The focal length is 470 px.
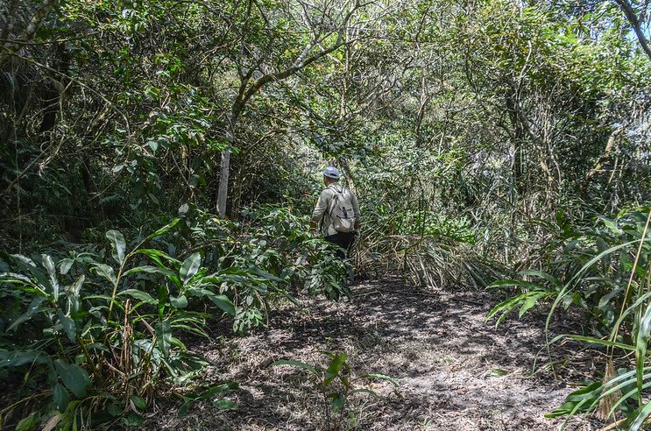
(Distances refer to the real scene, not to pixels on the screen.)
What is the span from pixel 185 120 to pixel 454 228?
15.1ft

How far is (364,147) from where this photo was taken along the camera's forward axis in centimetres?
478

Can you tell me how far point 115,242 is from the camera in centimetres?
275

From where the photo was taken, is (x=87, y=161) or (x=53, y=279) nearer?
(x=53, y=279)

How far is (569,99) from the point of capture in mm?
7017

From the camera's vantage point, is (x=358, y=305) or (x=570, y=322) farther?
(x=358, y=305)

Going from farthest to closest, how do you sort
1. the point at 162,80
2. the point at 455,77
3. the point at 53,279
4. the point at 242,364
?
1. the point at 455,77
2. the point at 162,80
3. the point at 242,364
4. the point at 53,279

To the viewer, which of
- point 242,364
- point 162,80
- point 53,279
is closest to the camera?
point 53,279

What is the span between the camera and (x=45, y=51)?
4.16 meters

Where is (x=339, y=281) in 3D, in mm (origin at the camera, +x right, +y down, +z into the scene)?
(134, 627, 4408)

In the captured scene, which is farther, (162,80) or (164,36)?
(164,36)

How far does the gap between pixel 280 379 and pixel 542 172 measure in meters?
4.99

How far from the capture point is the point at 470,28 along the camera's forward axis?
659 cm

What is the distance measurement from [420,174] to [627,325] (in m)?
4.04

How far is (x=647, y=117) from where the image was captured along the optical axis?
19.2ft

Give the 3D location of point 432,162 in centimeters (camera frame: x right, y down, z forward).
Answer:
(155, -77, 669)

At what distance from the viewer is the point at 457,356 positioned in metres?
3.49

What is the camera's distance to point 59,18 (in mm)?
4465

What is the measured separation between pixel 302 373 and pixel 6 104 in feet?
12.5

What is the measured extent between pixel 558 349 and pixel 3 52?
395cm

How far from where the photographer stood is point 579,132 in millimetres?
7547

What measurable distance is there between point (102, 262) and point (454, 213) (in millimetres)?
5899

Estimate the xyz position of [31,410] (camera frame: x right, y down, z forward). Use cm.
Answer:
(-158, 104, 252)
